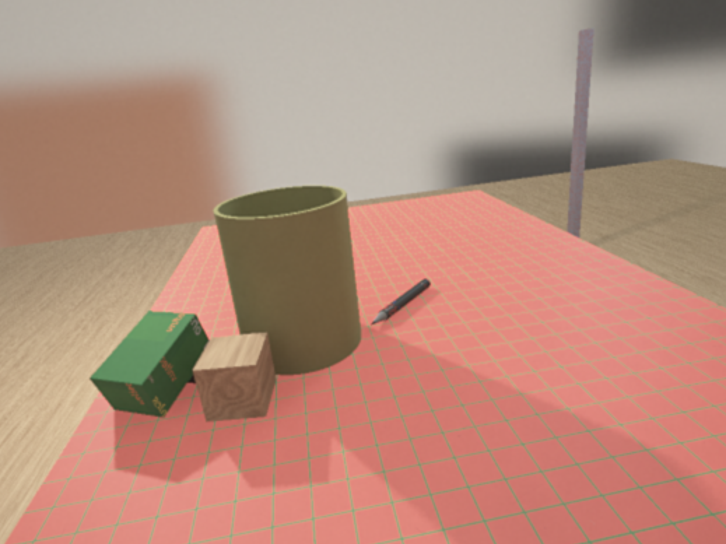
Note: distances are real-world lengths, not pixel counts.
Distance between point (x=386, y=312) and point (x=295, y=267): 5.5 in
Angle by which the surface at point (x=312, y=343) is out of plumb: 0°
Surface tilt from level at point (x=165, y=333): 16°
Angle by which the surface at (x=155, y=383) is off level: 90°
